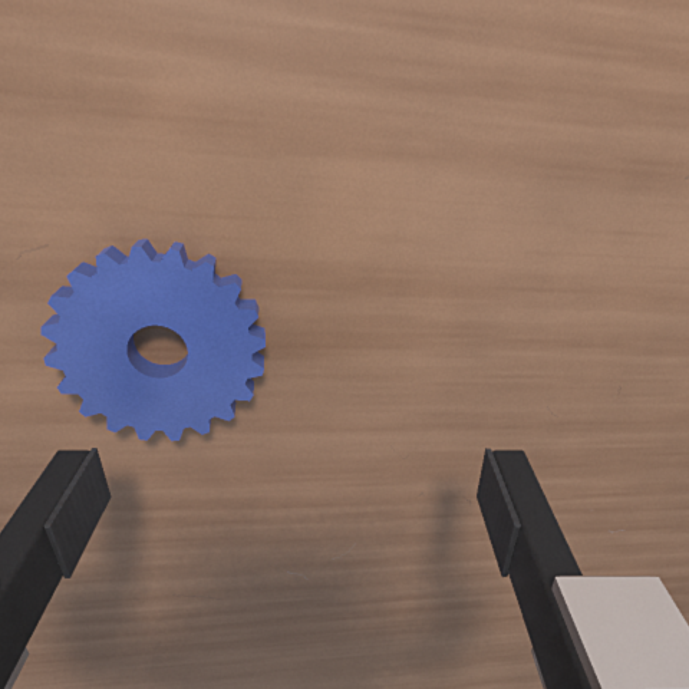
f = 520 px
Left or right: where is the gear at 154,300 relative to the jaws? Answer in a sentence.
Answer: Relative to the gripper, the gear at 154,300 is on the left.
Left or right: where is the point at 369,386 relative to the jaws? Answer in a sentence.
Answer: Relative to the gripper, the point at 369,386 is on the right.
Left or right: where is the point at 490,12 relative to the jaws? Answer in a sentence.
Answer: Relative to the gripper, the point at 490,12 is on the right.
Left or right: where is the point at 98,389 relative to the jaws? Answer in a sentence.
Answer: Relative to the gripper, the point at 98,389 is on the left.
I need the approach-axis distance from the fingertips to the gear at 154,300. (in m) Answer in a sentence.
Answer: The fingertips would come level with the gear at 154,300 after a forward move of 0.027 m.
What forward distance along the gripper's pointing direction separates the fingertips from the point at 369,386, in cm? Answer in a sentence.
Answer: Along where the gripper points, the separation between its tips and the point at 369,386 is 4.0 cm.
